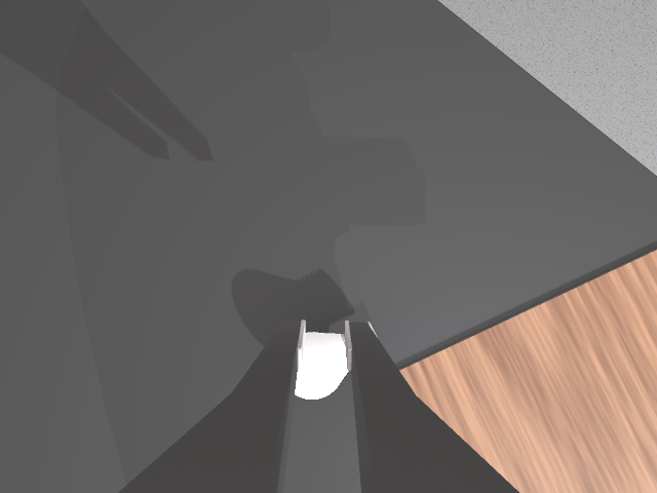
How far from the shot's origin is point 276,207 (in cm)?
19.7

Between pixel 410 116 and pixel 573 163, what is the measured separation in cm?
8.2

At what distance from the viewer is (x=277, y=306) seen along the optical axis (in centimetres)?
19.4

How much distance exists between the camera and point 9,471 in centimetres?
19.3

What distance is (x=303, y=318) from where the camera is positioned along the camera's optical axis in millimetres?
193

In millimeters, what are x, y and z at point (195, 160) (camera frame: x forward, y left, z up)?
(200, 66, 43)

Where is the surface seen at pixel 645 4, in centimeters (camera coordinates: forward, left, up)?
(89.9, -70.7, 54.0)

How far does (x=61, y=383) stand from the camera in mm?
195

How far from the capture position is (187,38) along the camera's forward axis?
0.670 feet

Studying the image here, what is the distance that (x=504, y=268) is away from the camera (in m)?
0.19

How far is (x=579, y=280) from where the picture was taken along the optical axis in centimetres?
19.1

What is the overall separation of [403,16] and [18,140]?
204 millimetres

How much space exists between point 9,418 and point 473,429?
221mm
